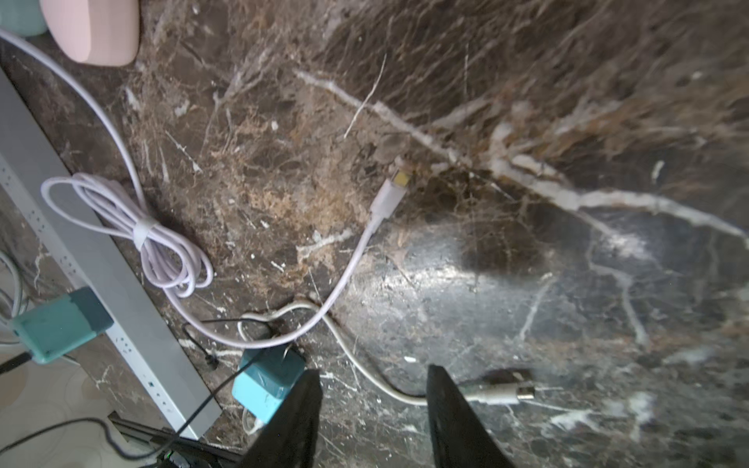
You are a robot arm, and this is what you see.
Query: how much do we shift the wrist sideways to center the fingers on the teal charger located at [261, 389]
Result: Left by 78 mm.
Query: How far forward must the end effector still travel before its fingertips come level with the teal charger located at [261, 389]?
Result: 54 mm.
